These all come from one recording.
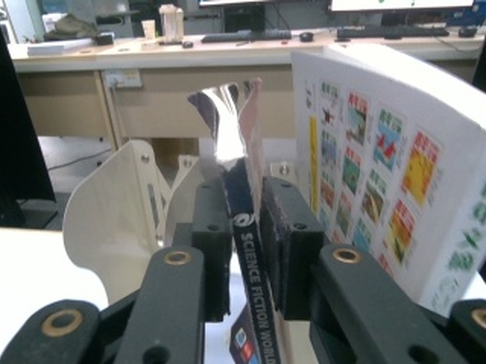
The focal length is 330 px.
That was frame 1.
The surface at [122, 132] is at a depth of 1.7 m.
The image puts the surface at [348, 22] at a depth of 1.9 m.
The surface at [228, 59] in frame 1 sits 1.4 m from the camera.
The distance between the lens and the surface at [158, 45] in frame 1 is 1.6 m.
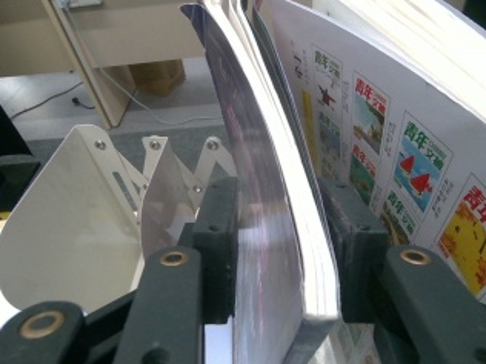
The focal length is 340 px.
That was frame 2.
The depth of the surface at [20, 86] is 2.2 m.
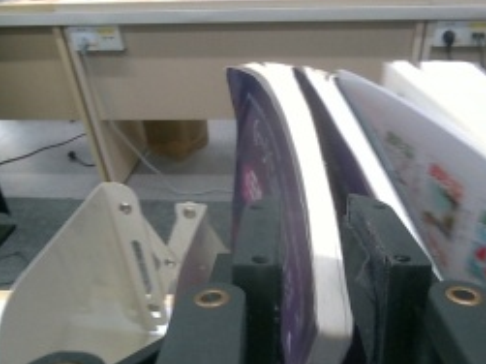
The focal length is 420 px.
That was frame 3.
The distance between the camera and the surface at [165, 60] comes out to 1.5 m.
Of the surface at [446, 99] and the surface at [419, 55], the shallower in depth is the surface at [446, 99].
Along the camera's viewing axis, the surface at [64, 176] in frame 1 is 2.0 m out.
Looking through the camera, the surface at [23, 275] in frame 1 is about 0.4 m away.
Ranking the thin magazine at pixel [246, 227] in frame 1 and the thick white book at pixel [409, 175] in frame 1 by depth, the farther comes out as the thick white book.
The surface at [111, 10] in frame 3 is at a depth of 1.4 m.
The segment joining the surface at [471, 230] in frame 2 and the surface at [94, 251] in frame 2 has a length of 0.3 m.
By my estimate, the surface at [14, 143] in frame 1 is 1.3 m from the camera.
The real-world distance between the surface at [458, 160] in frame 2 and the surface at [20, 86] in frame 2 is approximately 2.7 m.
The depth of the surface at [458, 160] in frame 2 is 0.1 m.
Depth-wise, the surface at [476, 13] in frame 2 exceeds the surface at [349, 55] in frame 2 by 0.9 m.
